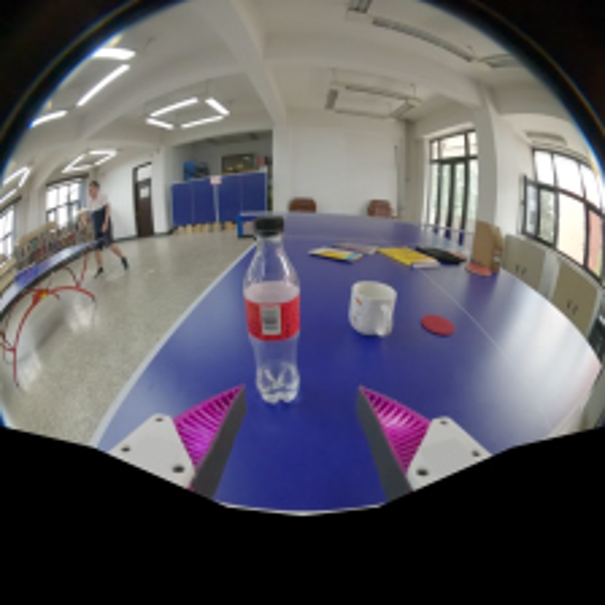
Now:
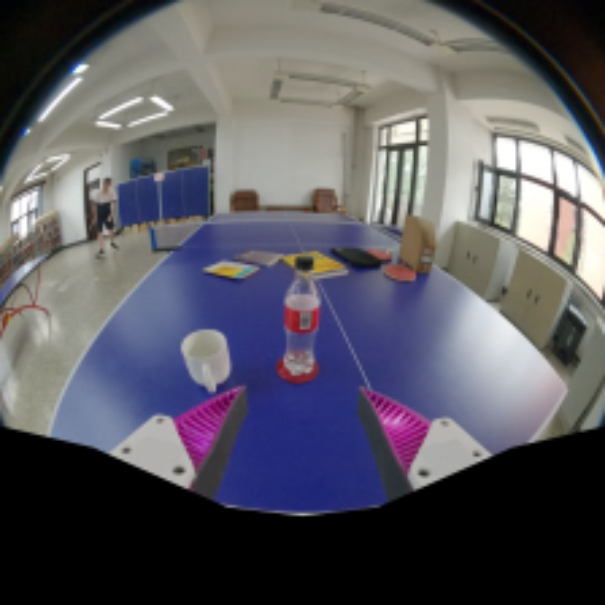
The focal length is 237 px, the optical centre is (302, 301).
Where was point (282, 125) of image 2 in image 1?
[337, 136]
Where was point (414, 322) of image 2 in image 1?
[501, 303]
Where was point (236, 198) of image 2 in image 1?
[294, 206]
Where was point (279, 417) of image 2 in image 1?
[439, 355]
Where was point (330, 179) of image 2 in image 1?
[385, 191]
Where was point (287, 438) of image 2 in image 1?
[453, 370]
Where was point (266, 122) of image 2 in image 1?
[321, 132]
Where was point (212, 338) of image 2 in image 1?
[370, 289]
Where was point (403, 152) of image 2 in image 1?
[455, 166]
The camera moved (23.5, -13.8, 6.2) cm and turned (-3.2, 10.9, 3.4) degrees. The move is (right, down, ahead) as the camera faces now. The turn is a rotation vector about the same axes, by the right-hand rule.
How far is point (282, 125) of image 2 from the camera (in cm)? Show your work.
In image 1: (337, 136)
Lens distortion: too large to triangulate
Depth: about 497.9 cm
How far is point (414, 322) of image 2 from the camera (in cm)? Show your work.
In image 1: (501, 303)
Lens distortion: too large to triangulate
Depth: about 68.0 cm
